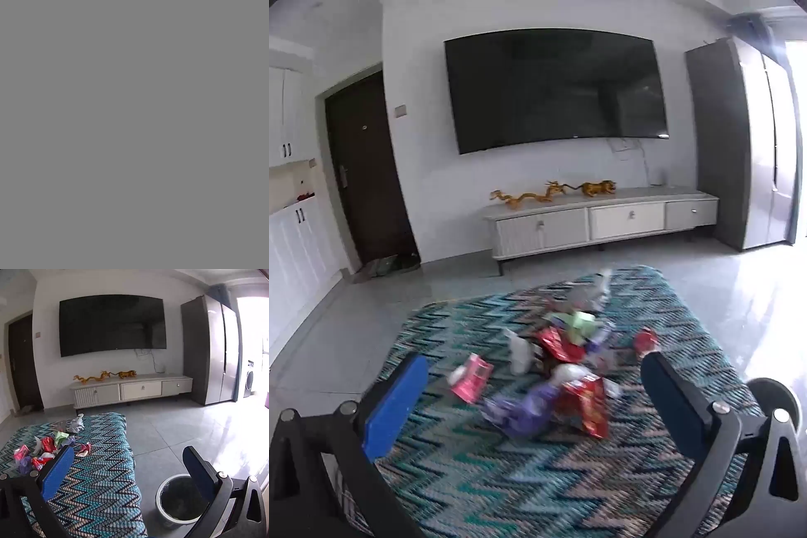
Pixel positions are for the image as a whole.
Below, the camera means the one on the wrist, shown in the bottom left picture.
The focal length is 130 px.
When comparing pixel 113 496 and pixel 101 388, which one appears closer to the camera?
pixel 113 496

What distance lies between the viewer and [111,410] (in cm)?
171.1

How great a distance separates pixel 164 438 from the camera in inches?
45.36

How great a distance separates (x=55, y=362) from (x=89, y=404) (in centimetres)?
80.5

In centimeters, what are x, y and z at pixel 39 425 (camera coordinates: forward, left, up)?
(50.5, 47.4, -10.5)

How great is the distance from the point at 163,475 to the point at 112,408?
1.196 m

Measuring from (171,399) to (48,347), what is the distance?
6.799 ft

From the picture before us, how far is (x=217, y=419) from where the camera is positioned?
1.413 metres

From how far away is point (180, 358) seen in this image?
2.017 metres

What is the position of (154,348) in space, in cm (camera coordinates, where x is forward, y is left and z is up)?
(178.9, -31.3, 83.8)

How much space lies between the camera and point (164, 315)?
1676 millimetres

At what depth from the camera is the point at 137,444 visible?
1.082m

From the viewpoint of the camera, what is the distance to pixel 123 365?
1796 millimetres

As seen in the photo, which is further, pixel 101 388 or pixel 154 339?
pixel 154 339

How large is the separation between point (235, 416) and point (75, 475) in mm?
2033

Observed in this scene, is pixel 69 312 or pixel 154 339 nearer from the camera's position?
pixel 69 312

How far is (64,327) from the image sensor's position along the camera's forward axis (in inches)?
51.17
